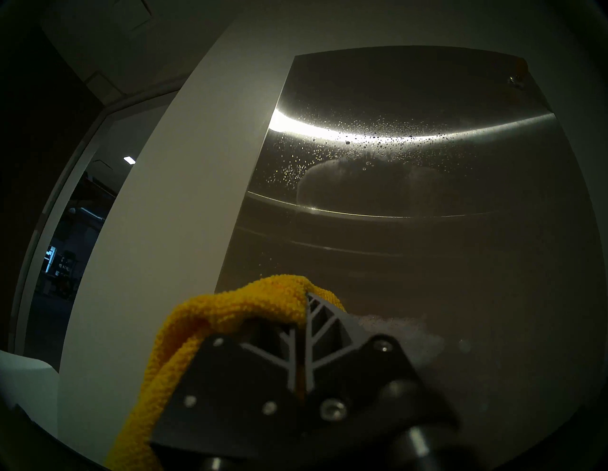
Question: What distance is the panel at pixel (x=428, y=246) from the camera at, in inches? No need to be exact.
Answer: roughly 6 in

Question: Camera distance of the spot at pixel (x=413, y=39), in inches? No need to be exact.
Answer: roughly 13 in

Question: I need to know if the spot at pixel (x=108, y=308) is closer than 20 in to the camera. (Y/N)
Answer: Y

